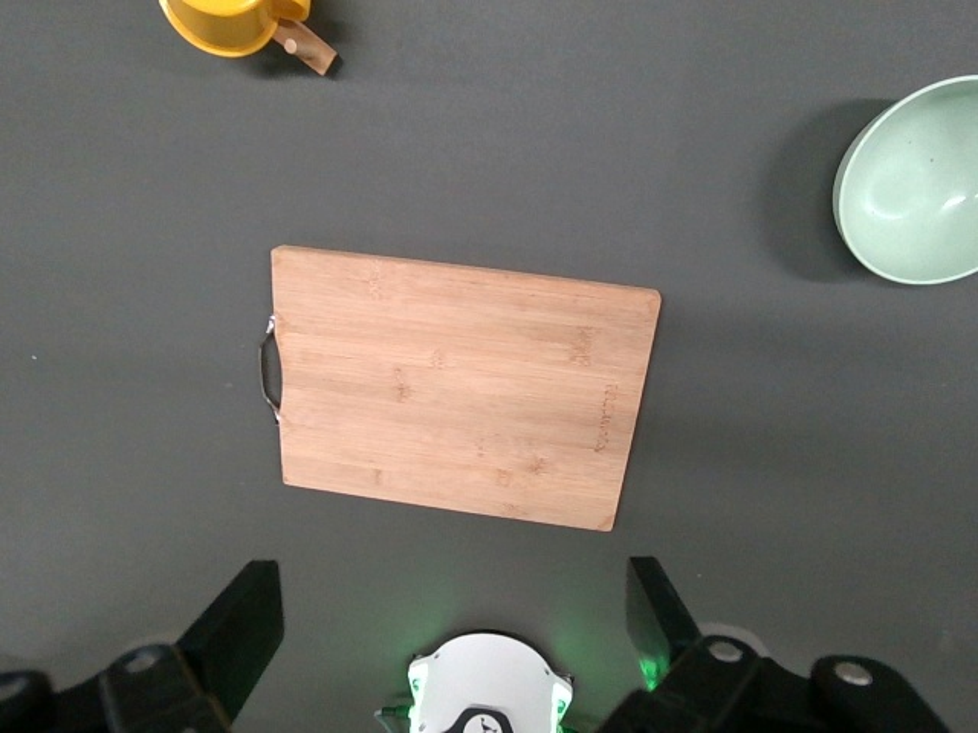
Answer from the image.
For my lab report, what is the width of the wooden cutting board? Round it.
Roughly 32 centimeters

